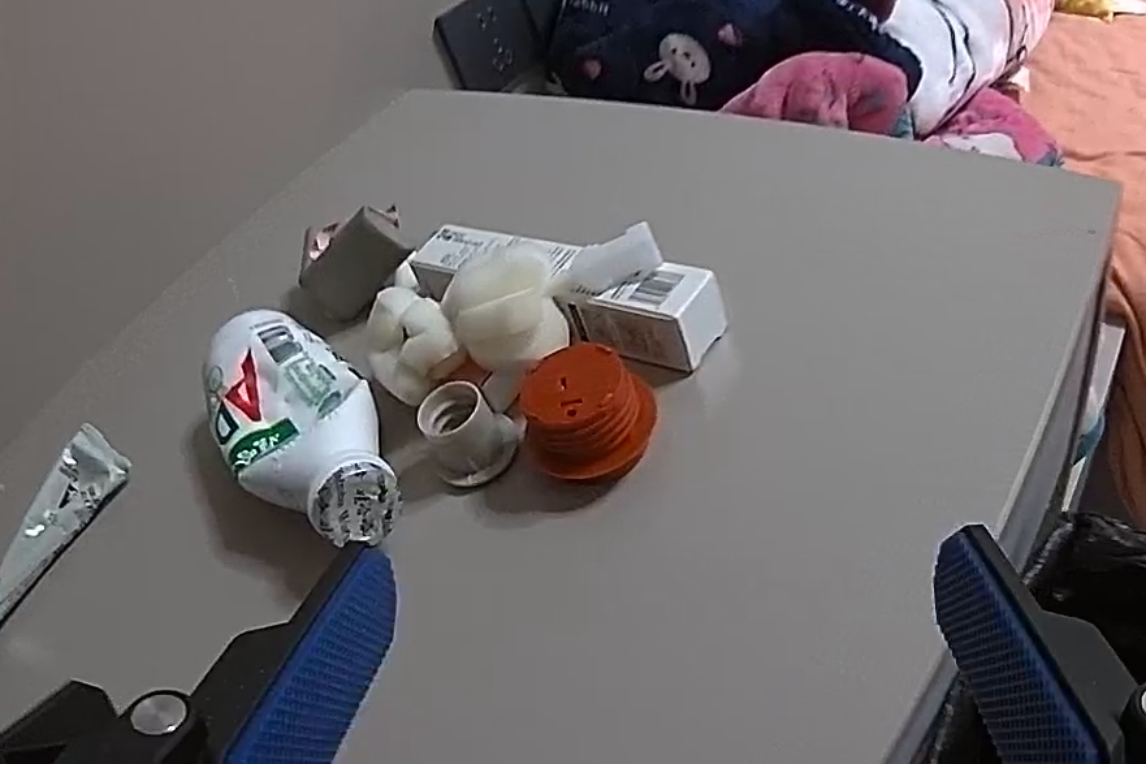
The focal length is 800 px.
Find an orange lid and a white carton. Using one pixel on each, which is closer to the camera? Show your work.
Orange lid: at (584, 406), depth ≈ 24.2 cm
White carton: at (664, 319), depth ≈ 27.3 cm
Compare the depths: 24.2 < 27.3
Closer to the camera: orange lid
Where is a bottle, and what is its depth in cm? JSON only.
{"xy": [338, 471], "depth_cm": 23.4}
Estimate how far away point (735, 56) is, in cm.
54.5
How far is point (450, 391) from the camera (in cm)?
27.4
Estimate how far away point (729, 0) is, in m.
0.55
